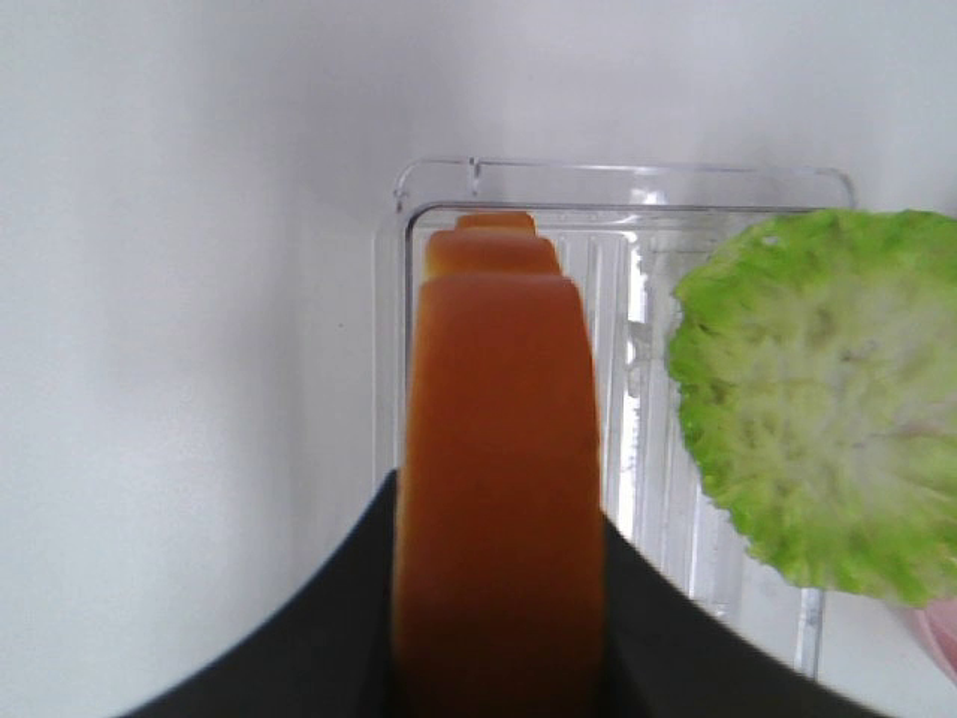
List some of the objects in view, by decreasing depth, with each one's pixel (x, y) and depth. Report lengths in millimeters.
- pink bowl: [936, 624]; 296 mm
- clear plastic container: [625, 235]; 250 mm
- green lettuce: [812, 356]; 221 mm

